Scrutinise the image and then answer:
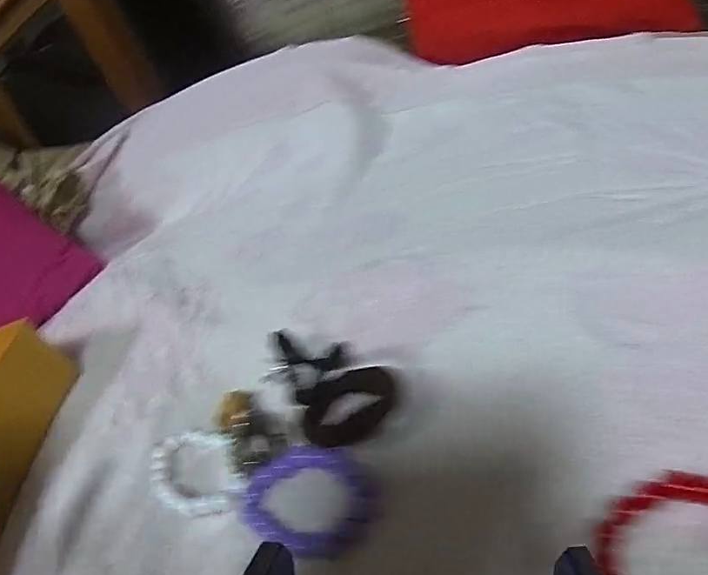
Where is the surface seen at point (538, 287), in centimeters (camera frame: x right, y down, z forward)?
(8.0, -0.2, 22.5)

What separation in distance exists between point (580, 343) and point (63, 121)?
110.3 centimetres

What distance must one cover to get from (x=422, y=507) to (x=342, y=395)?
69 millimetres

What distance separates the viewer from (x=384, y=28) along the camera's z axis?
36.70 inches

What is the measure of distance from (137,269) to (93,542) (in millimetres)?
275

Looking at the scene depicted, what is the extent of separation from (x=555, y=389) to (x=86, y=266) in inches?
21.45

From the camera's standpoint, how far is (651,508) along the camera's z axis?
0.446 ft

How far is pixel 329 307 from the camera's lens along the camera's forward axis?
11.15 inches

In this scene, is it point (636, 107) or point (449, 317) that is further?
point (636, 107)

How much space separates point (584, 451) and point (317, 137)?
0.401 m

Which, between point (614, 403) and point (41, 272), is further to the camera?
point (41, 272)

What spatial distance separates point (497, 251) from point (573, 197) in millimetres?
58

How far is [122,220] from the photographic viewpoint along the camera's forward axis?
25.29 inches

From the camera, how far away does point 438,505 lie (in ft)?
0.559

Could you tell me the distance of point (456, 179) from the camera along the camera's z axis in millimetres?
336

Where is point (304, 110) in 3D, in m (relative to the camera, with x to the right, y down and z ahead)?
(-0.052, -0.182, 0.526)

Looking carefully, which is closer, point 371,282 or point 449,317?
point 449,317

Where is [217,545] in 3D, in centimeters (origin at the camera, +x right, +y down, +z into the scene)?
(-6.1, 10.5, 20.2)

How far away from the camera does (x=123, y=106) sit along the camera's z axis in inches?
35.93

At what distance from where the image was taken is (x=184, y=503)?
22.6cm

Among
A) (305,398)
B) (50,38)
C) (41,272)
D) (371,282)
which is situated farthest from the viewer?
(50,38)

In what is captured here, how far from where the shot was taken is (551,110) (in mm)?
374

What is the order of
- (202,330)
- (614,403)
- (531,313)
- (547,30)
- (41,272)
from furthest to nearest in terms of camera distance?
(547,30)
(41,272)
(202,330)
(531,313)
(614,403)
